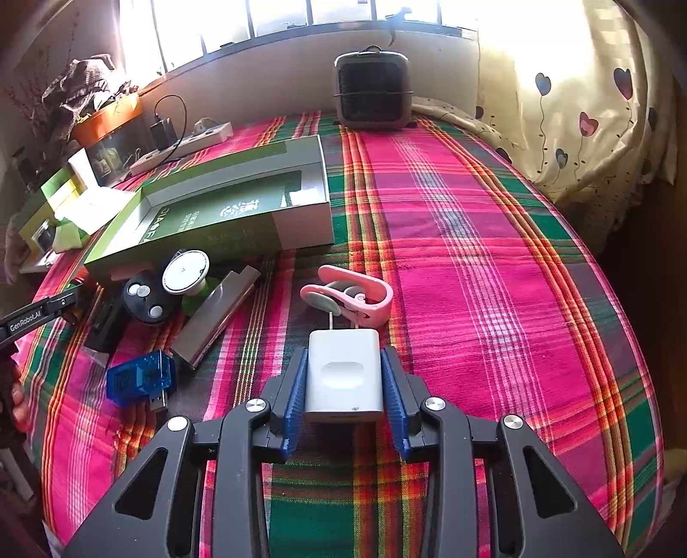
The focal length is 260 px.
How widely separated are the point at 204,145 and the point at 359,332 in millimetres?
514

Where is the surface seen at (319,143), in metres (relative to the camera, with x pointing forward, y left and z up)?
(0.248, 0.024, 0.152)

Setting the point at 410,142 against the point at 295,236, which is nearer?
the point at 295,236

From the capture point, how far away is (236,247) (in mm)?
179

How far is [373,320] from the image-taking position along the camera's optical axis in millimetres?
134

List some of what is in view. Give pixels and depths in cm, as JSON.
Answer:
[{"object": "white charger", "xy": [344, 376], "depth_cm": 10.7}, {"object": "counter", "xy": [494, 279], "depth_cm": 15.5}]

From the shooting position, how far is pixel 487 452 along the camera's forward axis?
0.062 metres

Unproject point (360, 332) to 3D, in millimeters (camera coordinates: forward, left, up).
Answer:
(120, -8, -20)

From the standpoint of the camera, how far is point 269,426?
73mm

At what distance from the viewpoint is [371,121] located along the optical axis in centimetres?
34.8

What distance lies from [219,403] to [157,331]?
3.14 inches

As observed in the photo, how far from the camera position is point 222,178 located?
0.271 metres

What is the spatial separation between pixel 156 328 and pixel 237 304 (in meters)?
0.072

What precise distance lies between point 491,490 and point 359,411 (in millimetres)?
60

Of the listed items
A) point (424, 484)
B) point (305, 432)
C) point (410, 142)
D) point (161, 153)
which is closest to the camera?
point (424, 484)

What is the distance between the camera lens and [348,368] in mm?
109

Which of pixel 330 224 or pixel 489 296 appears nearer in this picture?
pixel 489 296

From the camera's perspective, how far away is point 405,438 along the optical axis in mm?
68
